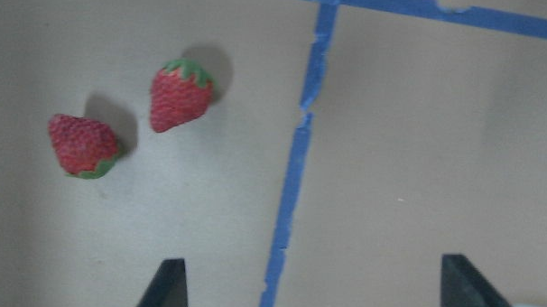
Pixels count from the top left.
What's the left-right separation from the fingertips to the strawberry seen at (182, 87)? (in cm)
Left 5.9 cm.
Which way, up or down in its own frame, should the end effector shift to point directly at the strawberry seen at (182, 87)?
Up.
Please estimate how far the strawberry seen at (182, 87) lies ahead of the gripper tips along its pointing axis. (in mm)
49 mm.
